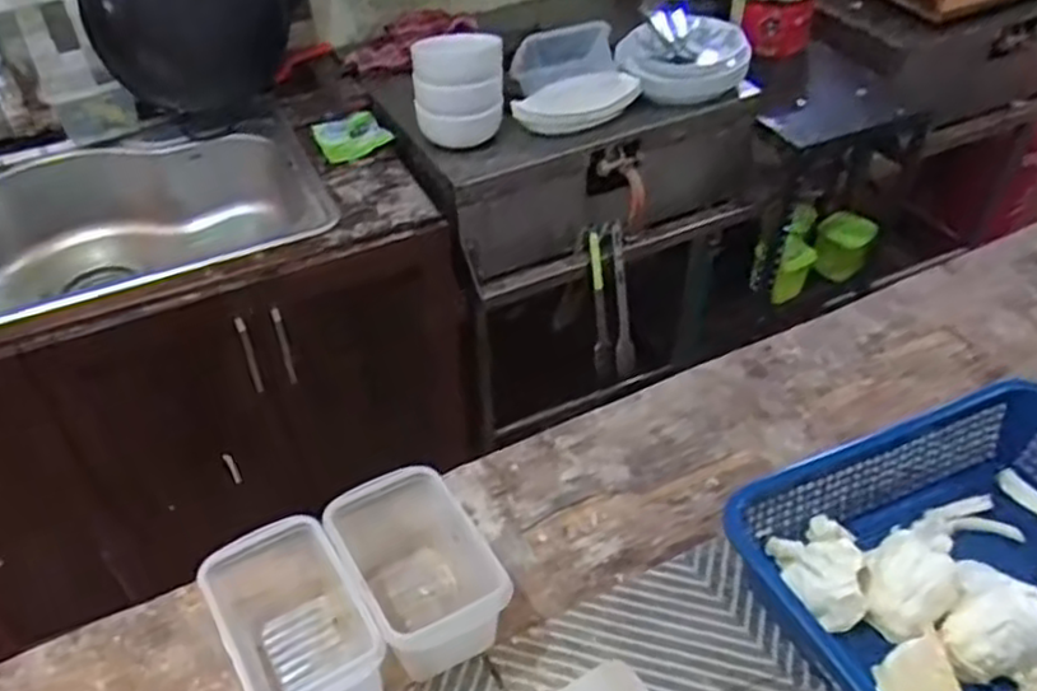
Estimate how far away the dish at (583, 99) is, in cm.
137.7
